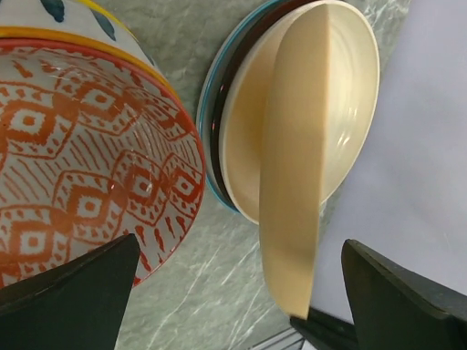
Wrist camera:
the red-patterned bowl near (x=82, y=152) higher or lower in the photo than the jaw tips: higher
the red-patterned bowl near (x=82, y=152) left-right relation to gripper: left
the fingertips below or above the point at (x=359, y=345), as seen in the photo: above
